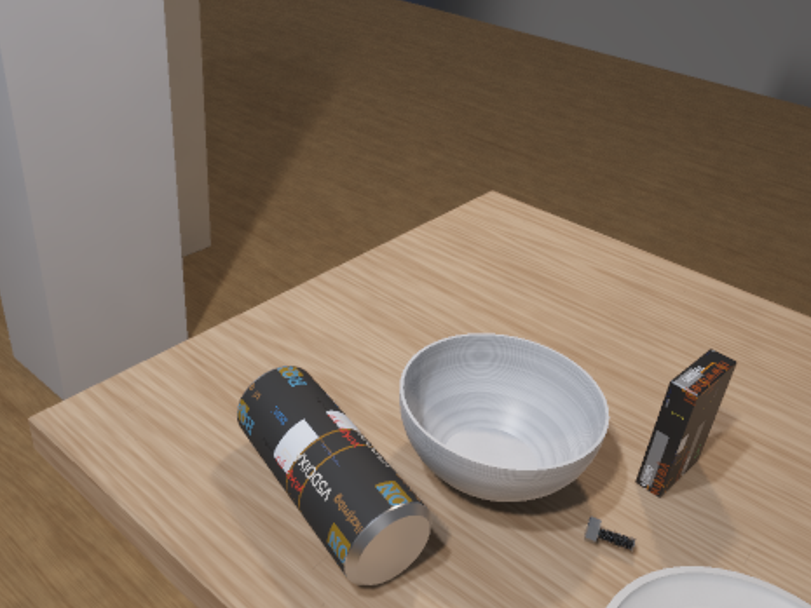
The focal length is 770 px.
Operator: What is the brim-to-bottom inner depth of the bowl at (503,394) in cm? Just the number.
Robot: 5
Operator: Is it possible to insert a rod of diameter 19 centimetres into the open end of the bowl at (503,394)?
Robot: no
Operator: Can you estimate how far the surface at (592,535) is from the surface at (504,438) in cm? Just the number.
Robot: 9
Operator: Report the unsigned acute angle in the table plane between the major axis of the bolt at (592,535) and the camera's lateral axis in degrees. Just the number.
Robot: 22
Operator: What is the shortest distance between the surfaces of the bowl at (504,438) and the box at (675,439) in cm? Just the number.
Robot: 3
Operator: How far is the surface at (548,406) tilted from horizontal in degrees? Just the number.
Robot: 55
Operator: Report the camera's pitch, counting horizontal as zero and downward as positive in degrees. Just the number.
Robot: 33
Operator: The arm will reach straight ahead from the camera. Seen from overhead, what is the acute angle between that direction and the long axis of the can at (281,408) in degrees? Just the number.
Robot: 38
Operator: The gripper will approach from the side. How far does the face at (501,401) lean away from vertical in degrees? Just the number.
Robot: 44
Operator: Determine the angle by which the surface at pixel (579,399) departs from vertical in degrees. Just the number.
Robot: 15
